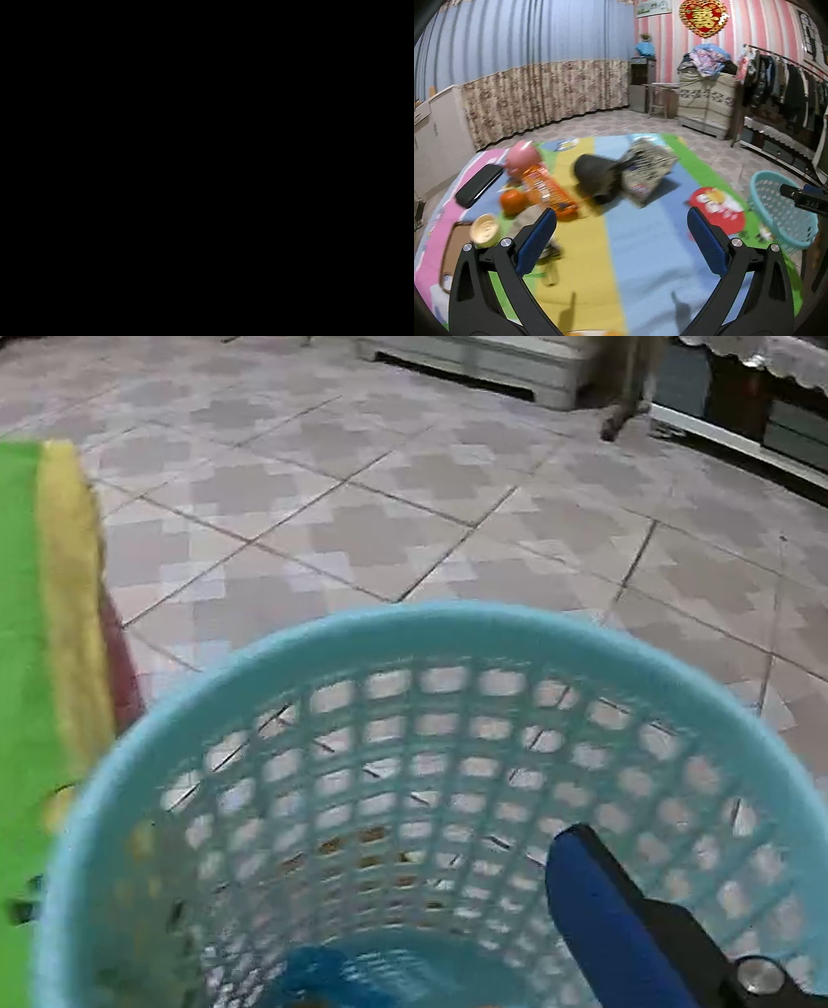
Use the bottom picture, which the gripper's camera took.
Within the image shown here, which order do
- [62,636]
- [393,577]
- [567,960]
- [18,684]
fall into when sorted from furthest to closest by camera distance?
[393,577], [567,960], [62,636], [18,684]

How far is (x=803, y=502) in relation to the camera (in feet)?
5.250

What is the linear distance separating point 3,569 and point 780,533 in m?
1.598

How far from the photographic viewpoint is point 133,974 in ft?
0.598

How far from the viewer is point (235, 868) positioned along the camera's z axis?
26.6cm

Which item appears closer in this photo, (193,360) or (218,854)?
(218,854)

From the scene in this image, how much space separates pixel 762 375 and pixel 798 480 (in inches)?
12.95

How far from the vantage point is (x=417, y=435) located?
1609 mm

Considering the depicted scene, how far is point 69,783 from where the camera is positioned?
213mm

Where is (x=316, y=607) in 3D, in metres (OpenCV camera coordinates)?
(-0.152, -0.102, 1.068)

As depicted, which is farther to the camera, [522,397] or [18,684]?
[522,397]

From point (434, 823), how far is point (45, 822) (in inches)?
7.30

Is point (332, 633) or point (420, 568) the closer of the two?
point (332, 633)

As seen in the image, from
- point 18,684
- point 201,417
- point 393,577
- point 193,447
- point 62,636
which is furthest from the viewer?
point 201,417

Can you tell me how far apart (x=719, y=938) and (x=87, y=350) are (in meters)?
2.560

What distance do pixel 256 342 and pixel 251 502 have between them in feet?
3.860

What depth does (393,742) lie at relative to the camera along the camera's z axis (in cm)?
28.9

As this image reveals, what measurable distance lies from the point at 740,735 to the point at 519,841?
0.127 m

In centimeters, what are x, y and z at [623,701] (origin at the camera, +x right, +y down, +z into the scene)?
(8.4, 1.2, 26.5)

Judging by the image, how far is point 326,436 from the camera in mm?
1557

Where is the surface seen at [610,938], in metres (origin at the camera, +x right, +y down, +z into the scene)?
(0.030, 0.038, 0.092)

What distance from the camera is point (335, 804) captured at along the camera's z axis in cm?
29.7

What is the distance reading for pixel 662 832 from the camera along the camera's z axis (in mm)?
273
